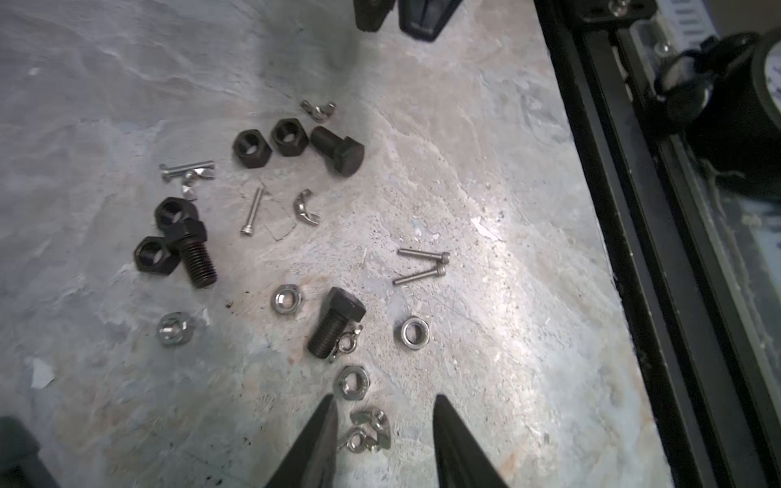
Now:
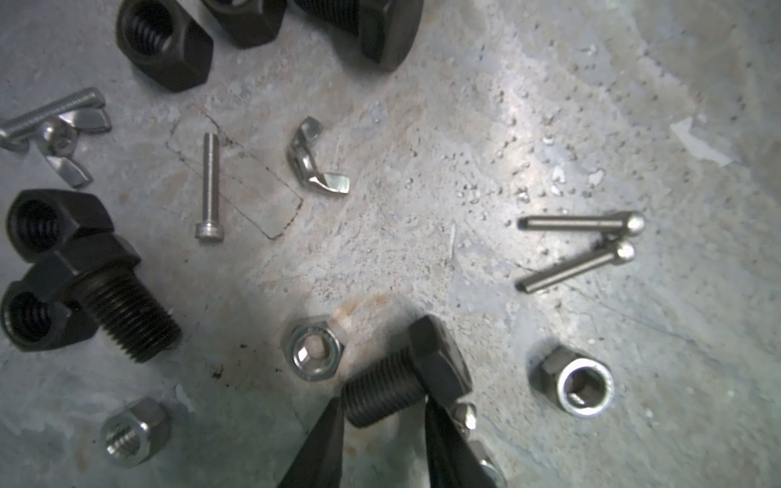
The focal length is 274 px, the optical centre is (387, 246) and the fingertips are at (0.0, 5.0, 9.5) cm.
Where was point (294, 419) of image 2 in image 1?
[264, 338]
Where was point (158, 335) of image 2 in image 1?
[208, 273]
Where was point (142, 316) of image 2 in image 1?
[203, 262]
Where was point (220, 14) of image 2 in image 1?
[278, 143]
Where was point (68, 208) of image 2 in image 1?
[187, 207]
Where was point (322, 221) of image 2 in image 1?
[303, 236]
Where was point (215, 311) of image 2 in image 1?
[238, 272]
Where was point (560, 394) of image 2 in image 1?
[402, 332]
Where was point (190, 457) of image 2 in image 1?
[198, 352]
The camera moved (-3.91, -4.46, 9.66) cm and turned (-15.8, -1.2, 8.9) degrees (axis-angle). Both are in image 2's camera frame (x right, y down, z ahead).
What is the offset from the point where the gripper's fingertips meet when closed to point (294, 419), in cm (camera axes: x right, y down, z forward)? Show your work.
Match in image 1: (264, 338)
Lens distortion: small
Corrected for the turn = (264, 338) rotated by (15.8, 1.2, -8.9) degrees = (287, 275)
Parallax in y = 275 - 419 = -144 px
Pixels from centre = 275 - 246 = 29 px
Depth = (focal length · move down - pixels from centre · move ahead) / parallax = (274 · (-4.46) - 29 · 9.66) / (-144) = (-1222.04 - 280.14) / (-144) = -1502.18 / (-144) = 10.4 cm
Right of the camera ≈ -3.5 cm
Down from the camera ≈ 6.2 cm
From the fingertips = (right, down, depth) - fingertips = (-3.5, 6.2, 10.4) - (0.0, 5.0, 9.5) = (-3.5, 1.2, 0.9) cm
Between the fingers? maybe
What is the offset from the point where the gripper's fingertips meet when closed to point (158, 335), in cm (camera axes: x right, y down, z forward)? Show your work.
Match in image 1: (208, 273)
Lens distortion: small
Corrected for the turn = (208, 273) rotated by (15.8, 1.2, -8.9) degrees = (217, 224)
Parallax in y = 224 - 335 = -111 px
Pixels from centre = 224 - 246 = -22 px
Depth = (focal length · move down - pixels from centre · move ahead) / parallax = (274 · (-4.46) - (-22) · 9.66) / (-111) = (-1222.04 - (-212.52)) / (-111) = -1009.52 / (-111) = 9.1 cm
Right of the camera ≈ -7.6 cm
Down from the camera ≈ 2.8 cm
From the fingertips = (right, down, depth) - fingertips = (-7.6, 2.8, 9.1) - (0.0, 5.0, 9.5) = (-7.6, -2.2, -0.4) cm
Between the fingers? no
